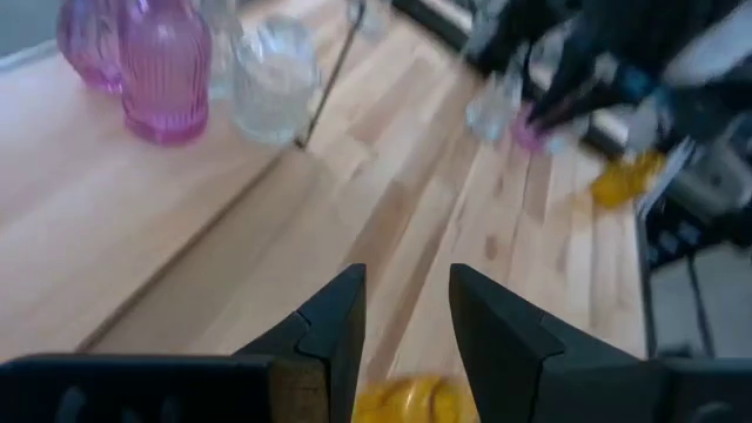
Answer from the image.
Operator: Which piece, right or left, would the ribbed pink vase at <166, 35> land in if the picture were sliced top to bottom at a point between the ribbed pink vase at <166, 35> and the yellow vase at <421, 398>?
Robot: left
Operator: In a pixel editor, which arrow, left or right, would you hold to drag a marker placed on the yellow vase at <421, 398> over to the ribbed pink vase at <166, 35>?
Robot: left
